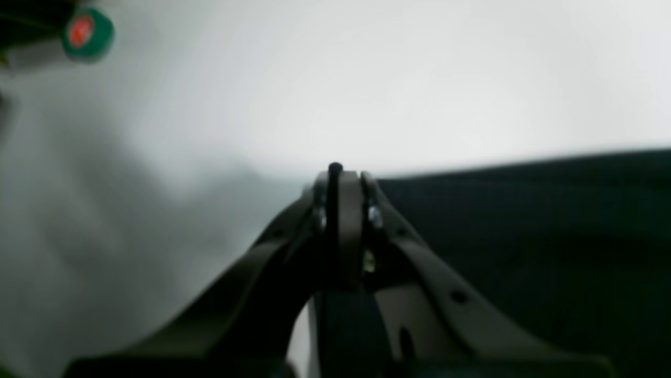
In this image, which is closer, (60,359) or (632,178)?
(632,178)

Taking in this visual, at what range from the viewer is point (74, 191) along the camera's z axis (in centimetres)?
27.8

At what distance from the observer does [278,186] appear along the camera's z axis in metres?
0.236

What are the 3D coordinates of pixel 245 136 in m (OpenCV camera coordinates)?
(-0.083, -0.048, 0.247)

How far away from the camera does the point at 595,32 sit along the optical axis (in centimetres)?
18.9

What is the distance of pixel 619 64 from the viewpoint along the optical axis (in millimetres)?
183

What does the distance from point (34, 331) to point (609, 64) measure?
531 mm

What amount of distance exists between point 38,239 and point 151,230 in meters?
0.139

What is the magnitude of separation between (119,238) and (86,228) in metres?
0.040

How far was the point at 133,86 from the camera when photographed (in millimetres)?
280

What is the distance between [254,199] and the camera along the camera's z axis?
9.45 inches

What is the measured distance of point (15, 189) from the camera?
300 millimetres

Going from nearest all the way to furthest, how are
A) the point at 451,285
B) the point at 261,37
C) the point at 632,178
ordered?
the point at 451,285, the point at 632,178, the point at 261,37

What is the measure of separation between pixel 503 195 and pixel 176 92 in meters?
0.291

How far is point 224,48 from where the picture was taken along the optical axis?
0.262m

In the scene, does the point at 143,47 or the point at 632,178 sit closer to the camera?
the point at 632,178

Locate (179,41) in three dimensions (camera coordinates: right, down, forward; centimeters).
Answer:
(-15.7, -14.7, 27.5)

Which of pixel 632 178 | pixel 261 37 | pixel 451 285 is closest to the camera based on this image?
pixel 451 285

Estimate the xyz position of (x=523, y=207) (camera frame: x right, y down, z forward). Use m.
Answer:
(0.120, 0.010, 0.187)

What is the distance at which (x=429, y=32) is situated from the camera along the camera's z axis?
21.9 centimetres

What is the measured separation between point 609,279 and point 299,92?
251 mm

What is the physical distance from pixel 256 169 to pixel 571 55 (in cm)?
24.5

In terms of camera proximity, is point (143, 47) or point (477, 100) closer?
point (477, 100)
